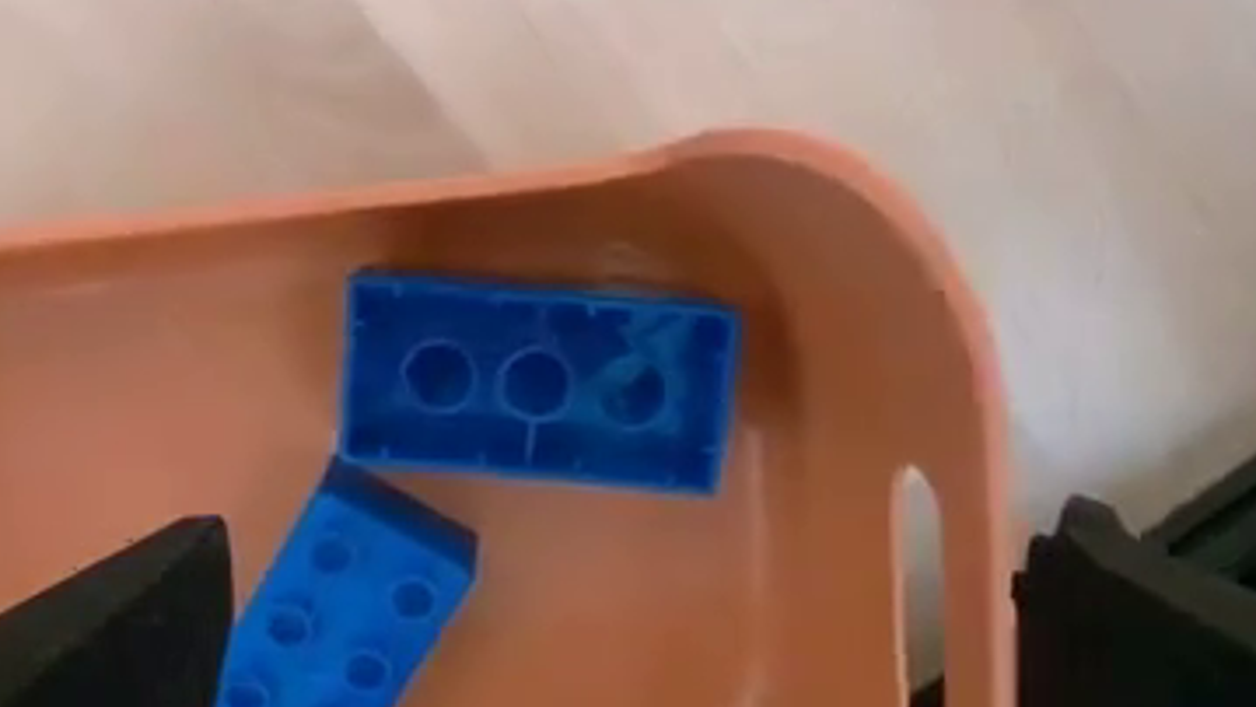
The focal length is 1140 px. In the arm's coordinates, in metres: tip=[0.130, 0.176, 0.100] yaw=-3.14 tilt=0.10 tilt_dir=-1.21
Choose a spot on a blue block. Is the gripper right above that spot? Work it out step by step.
Blue block: pixel (509, 379)
Going straight down, the gripper lands at: (586, 355)
Error right in the picture ~ -0.012 m
Error up in the picture ~ -0.004 m
Picture right, in the arm's axes = (cos(yaw), sin(yaw)) = (cos(-3.14), sin(-3.14)) = (-1.000, -0.002)
Picture up, in the arm's axes = (-sin(yaw), cos(yaw)) = (0.002, -1.000)
Move = error right * picture right + error up * picture up = -0.012 * (-1.000, -0.002) + (-0.004) * (0.002, -1.000) = (0.012, 0.004) m
Goal = tip + move = (0.130, 0.176) + (0.012, 0.004) = (0.142, 0.180) m
Length of the move = sqrt(0.012**2 + 0.004**2) = 0.013 m
Lined up (within 0.02 m)? 0.013 < 0.02, so yes
